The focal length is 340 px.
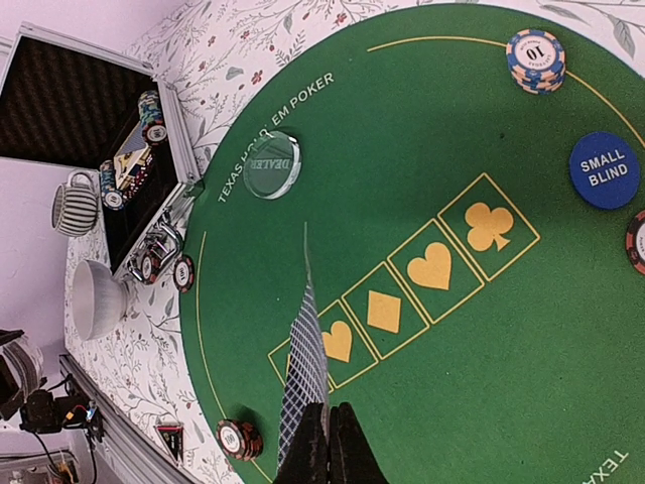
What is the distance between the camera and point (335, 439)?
0.243 feet

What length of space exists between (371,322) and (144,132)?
1.148 feet

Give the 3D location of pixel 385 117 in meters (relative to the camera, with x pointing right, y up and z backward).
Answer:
(0.046, 0.092, -0.243)

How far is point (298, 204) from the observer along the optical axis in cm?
27.9

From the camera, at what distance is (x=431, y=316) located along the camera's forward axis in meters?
0.21

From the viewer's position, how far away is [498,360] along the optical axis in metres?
0.18

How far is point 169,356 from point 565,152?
1.428ft

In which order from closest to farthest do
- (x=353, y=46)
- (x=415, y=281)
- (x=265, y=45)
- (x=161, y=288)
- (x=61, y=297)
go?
(x=415, y=281), (x=353, y=46), (x=265, y=45), (x=161, y=288), (x=61, y=297)

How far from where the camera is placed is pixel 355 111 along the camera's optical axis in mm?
258

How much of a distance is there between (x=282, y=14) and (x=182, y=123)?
0.18 metres

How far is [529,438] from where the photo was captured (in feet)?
0.54

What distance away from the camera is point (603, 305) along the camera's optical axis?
0.15 metres

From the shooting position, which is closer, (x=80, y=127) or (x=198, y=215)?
(x=198, y=215)

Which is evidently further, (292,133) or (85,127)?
(85,127)

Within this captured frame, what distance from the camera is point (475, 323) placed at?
0.642 ft

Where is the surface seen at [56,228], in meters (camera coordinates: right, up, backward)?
(-0.480, 0.021, -0.489)

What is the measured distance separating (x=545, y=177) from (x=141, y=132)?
18.34 inches

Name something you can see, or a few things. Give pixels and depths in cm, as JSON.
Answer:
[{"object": "dealer disc", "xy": [273, 164], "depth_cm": 29.0}, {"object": "blue disc", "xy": [604, 169], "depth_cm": 15.5}]
